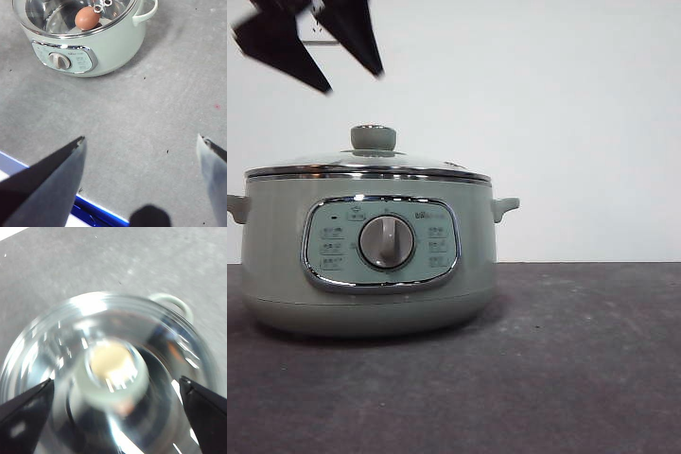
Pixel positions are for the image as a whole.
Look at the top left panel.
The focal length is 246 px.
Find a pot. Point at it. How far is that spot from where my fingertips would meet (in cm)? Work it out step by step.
Where the fingertips would meet: pixel (146, 142), depth ~ 13.4 cm
Pot: pixel (112, 49), depth ~ 45.2 cm
Ahead = object depth - fingertip depth = 45.2 - 13.4 = 31.8 cm
Right of the fingertips ~ -6.3 cm
Down from the fingertips ~ -11.0 cm
Distance = sqrt(ahead**2 + right**2 + down**2) = sqrt(31.8**2 + (-6.3)**2 + (-11.0)**2) = 34.2 cm
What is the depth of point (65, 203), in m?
0.101
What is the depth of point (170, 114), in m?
0.474
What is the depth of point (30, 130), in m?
0.472
